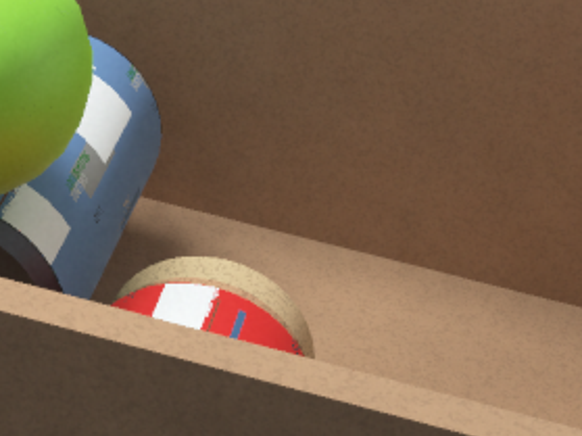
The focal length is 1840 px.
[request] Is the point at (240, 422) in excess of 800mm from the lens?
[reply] No.
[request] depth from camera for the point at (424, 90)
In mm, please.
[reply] 587mm or so.
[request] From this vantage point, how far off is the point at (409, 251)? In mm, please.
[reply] Depth: 616mm.
